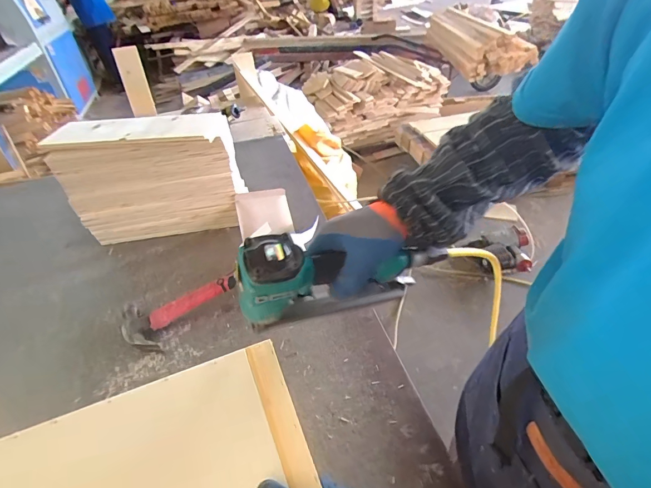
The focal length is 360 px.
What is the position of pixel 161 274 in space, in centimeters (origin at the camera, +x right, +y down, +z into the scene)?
(-34.3, 6.5, 76.5)

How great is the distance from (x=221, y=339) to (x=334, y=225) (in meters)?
0.355

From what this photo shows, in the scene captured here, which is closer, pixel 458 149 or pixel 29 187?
pixel 458 149

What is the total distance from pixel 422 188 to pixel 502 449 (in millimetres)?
277

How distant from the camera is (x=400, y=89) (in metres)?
2.710

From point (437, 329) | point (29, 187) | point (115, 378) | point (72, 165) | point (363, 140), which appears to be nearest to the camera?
point (115, 378)

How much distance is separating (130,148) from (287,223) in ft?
1.156

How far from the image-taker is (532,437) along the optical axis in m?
0.345

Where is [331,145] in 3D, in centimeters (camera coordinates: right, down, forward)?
(3.2, -48.8, 180.4)

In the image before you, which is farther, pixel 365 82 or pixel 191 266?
pixel 365 82

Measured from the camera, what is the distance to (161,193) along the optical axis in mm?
810

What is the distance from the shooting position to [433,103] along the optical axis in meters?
2.680

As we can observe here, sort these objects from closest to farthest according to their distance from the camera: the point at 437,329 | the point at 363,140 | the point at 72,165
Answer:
the point at 72,165, the point at 437,329, the point at 363,140

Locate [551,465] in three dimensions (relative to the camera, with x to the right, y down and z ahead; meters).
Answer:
(0.201, 0.197, 0.325)

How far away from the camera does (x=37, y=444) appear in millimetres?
403

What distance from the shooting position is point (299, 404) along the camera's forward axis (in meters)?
0.525

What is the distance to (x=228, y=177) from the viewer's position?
2.657 feet

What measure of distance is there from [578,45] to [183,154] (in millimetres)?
683

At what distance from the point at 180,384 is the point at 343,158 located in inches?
61.80

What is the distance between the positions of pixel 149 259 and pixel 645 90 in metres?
0.832

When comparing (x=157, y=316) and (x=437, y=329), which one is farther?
(x=437, y=329)

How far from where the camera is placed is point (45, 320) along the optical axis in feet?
2.283

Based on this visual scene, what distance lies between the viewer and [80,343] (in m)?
0.643
